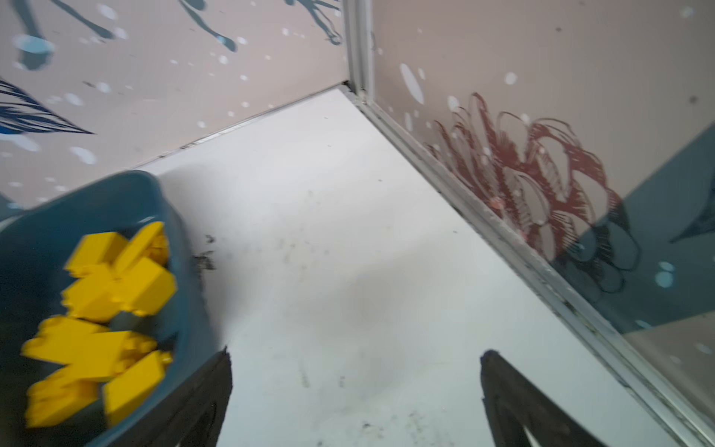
In this image, the spot at (442, 167) is behind the spot at (439, 414) by roughly 200 mm.
The camera's distance to the teal tub at pixel (127, 194) comes out to 286 mm.
The spot at (112, 70) and the teal tub at pixel (127, 194) are 180 mm apart.
